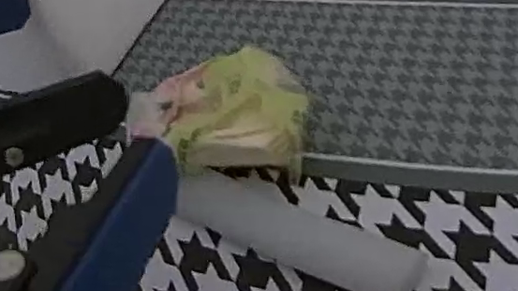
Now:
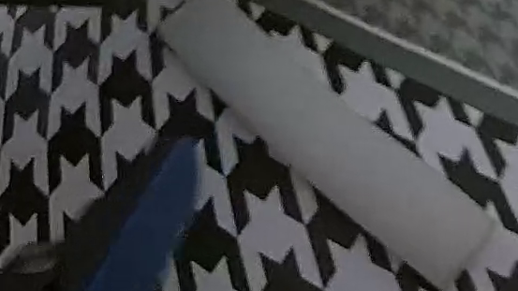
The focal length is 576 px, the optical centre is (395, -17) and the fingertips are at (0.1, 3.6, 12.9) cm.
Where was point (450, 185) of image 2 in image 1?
[388, 241]
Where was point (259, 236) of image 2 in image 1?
out of view
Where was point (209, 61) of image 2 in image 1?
[202, 210]
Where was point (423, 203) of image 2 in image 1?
[372, 257]
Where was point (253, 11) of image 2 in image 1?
[220, 168]
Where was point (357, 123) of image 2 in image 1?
[313, 220]
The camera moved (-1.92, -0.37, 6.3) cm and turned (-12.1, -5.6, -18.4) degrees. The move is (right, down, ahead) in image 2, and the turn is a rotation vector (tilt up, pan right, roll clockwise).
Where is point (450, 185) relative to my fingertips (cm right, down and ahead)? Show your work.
In image 1: (388, 241)
Lens distortion: too large to triangulate
Estimated depth ≈ 12.9 cm
Right of the camera ≈ 1.3 cm
Down from the camera ≈ 4.8 cm
From the fingertips = (right, down, depth) - fingertips = (1.3, 4.8, 12.9) - (0.1, 3.6, 12.9) = (1.2, 1.2, 0.0) cm
Between the fingers? maybe
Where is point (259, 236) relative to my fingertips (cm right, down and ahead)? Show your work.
In image 1: out of view, so can't triangulate
Estimated depth ≈ 12.6 cm
Right of the camera ≈ -3.3 cm
Down from the camera ≈ 6.1 cm
From the fingertips = (right, down, depth) - fingertips = (-3.3, 6.1, 12.6) - (0.1, 3.6, 12.9) = (-3.4, 2.5, -0.3) cm
Between the fingers? no
